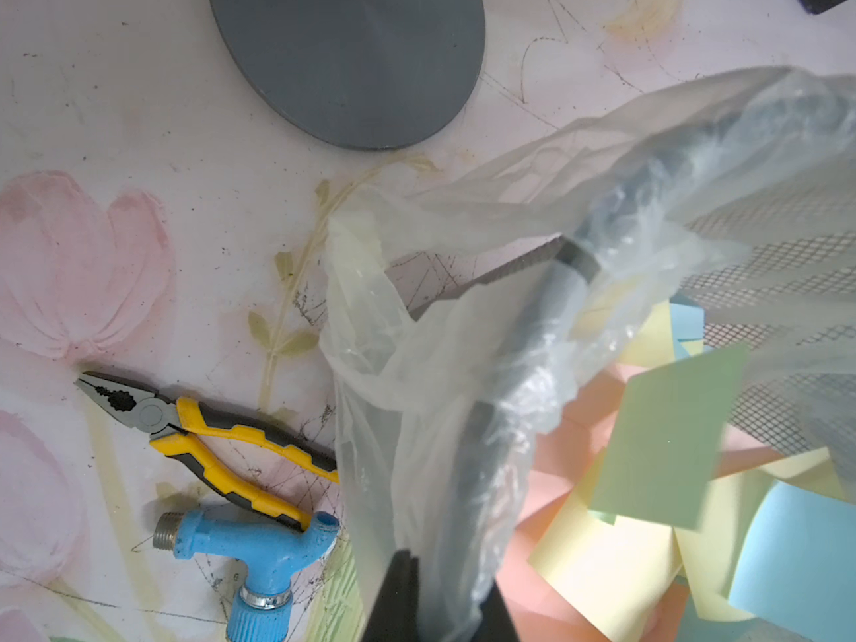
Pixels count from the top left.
1. what's the forward distance to the blue plastic tap seen at (x=276, y=551) from the fingertips along the tool axis
In centimeters, please. Reply in plain English.
The axial distance from the jaws to the blue plastic tap seen at (x=276, y=551) is 13.3 cm.
2. so is the blue plastic tap seen at (x=276, y=551) left of the tool tip or what
Answer yes or no.
Yes
3. How much lateral travel brings the tool tip in line with the yellow sticky note seen at (x=611, y=568)? In centimeters, please. Reply in plain English.
I need to move sideways to line up with the yellow sticky note seen at (x=611, y=568), and the move is 7.9 cm right.
4. The yellow sticky note seen at (x=611, y=568) — how far ahead of the fingertips along the approach axis? In centimeters, please. Reply in plain English.
The yellow sticky note seen at (x=611, y=568) lies ahead of the gripper tips, along the gripper axis, by 7.2 cm.
